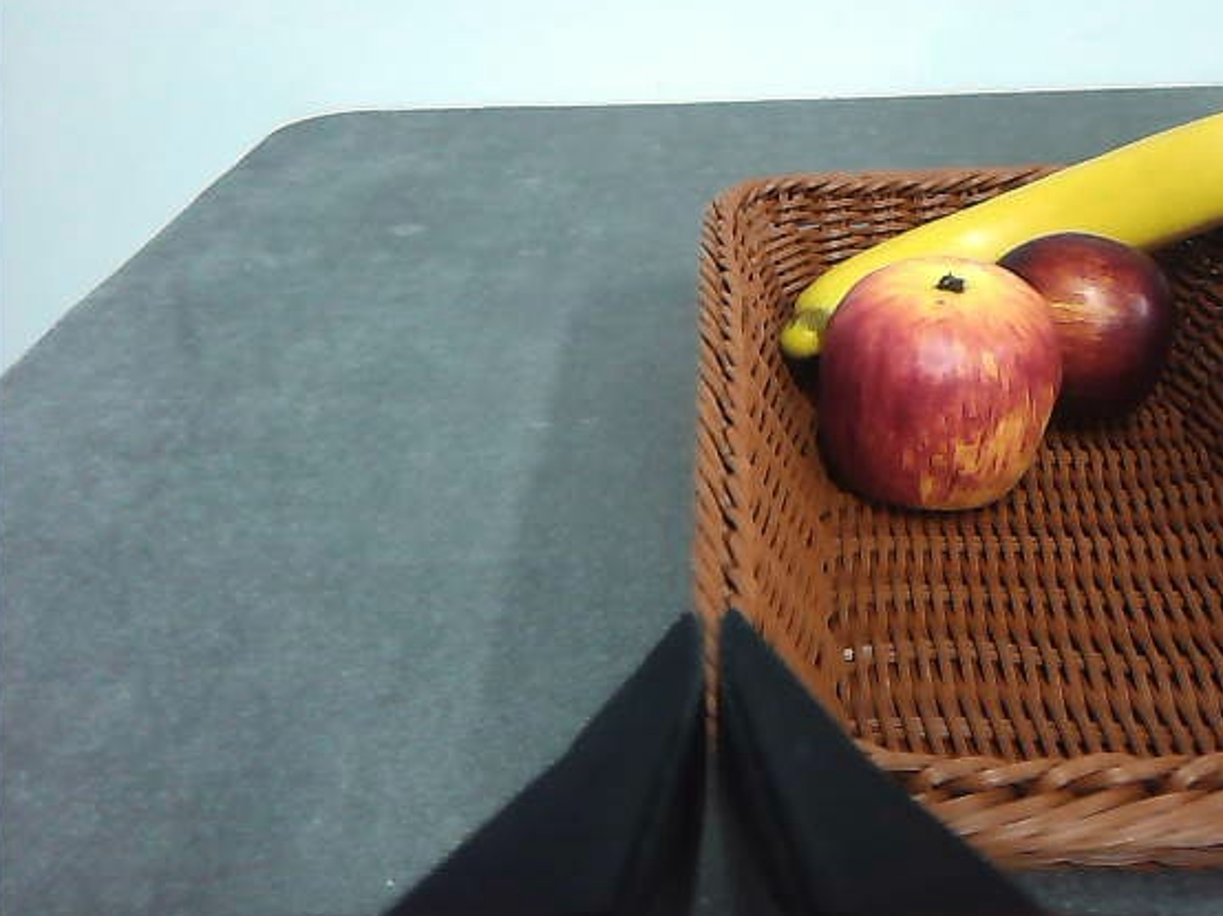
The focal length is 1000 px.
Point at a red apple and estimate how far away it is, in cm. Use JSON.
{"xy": [939, 365], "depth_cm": 27.1}
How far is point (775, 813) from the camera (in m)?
0.079
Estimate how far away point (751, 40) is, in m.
0.667
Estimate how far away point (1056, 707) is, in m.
0.247
